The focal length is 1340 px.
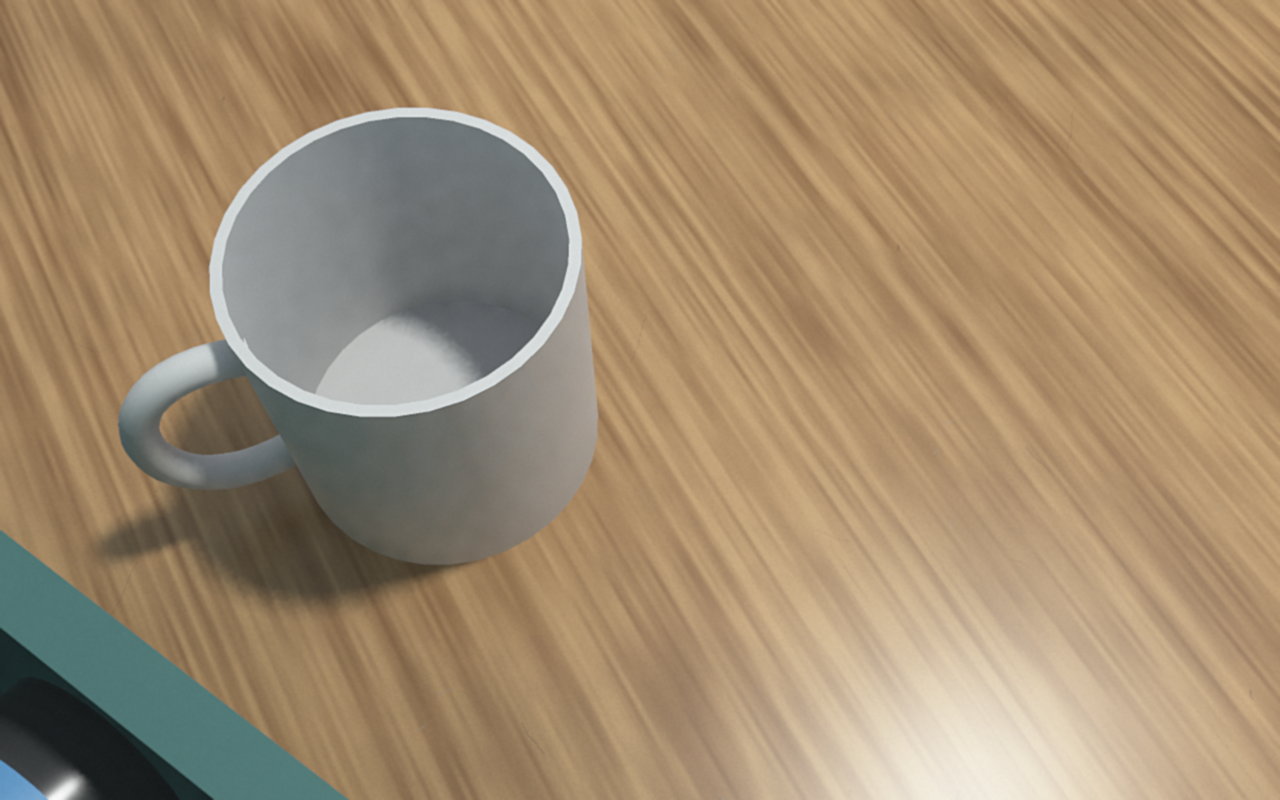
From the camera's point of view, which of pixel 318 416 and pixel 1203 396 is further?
pixel 1203 396

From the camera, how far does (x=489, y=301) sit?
1.393ft

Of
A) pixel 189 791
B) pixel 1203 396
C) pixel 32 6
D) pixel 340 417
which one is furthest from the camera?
pixel 32 6

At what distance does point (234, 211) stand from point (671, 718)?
177mm

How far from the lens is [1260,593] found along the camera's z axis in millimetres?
381

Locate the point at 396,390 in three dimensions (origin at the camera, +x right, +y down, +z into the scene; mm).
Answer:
(-75, -3, 412)

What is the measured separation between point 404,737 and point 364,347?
0.404 feet

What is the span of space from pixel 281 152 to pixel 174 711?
0.184 meters

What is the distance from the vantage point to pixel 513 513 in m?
0.373

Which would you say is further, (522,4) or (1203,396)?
(522,4)

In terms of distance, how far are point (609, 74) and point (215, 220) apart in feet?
0.476

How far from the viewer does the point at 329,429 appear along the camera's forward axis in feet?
1.041

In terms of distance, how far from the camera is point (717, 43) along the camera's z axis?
0.482 meters

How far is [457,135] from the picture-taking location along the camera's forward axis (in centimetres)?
35.2

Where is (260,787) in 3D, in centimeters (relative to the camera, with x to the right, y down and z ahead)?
(-5.4, 5.6, 19.2)

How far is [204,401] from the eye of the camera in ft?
1.364

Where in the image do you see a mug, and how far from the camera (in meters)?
(395,315), 0.425 meters

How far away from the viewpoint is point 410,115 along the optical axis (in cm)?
34.8
